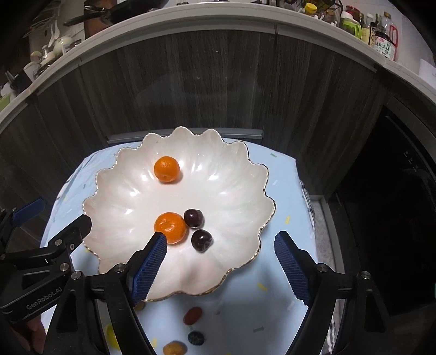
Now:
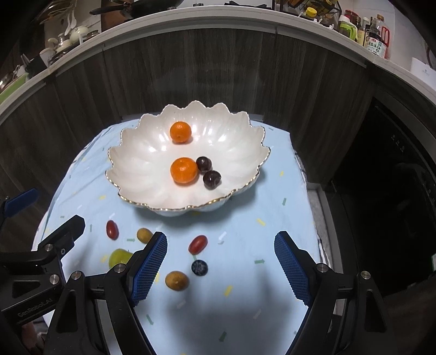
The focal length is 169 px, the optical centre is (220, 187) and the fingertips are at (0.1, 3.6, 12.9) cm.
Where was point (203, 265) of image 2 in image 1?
[199, 339]
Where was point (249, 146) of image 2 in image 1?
[247, 189]
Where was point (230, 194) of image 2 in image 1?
[225, 275]
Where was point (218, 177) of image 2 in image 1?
[210, 238]
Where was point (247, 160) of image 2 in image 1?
[245, 209]
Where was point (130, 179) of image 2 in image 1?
[110, 238]
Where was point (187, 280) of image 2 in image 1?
[185, 350]
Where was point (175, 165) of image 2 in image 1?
[159, 224]
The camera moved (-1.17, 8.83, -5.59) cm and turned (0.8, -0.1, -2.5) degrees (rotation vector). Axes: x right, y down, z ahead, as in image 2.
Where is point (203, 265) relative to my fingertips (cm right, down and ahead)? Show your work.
In image 1: (199, 339)
Lens distortion: too large to triangulate
Estimated depth ≈ 19.9 cm
Right of the camera ≈ -2.2 cm
Down from the camera ≈ 10.0 cm
Offset = (right, down, depth) - fingertips = (-2.2, 10.0, 19.9) - (0.1, 3.6, 12.9) = (-2.3, 6.4, 7.0) cm
Between the fingers? no
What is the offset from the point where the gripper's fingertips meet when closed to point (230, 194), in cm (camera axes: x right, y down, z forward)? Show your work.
In image 1: (225, 275)
Lens distortion: too large to triangulate
Estimated depth ≈ 21.3 cm
Right of the camera = (x - centre x) * depth / focal length = (230 - 220) * 21.3 / 169 = 1.3 cm
Down from the camera = (y - centre y) * depth / focal length = (194 - 187) * 21.3 / 169 = 0.9 cm
Offset = (right, down, depth) - fingertips = (1.3, 0.9, 21.3) - (0.1, 3.6, 12.9) = (1.2, -2.7, 8.4) cm
Between the fingers? no
